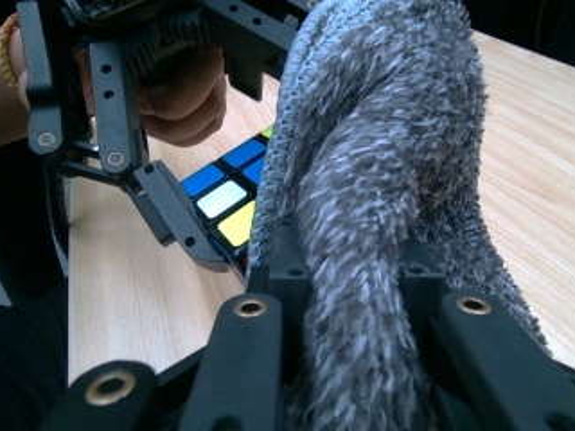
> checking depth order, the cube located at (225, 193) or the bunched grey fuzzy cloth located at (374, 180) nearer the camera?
The bunched grey fuzzy cloth is in front.
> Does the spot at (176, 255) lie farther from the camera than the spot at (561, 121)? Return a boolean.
False
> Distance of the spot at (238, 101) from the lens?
About 46.1 cm.
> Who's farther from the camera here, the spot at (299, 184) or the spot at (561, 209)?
My answer is the spot at (561, 209).
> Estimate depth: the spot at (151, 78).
Around 18.0 cm.
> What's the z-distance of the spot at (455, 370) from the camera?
6.4 cm, roughly.
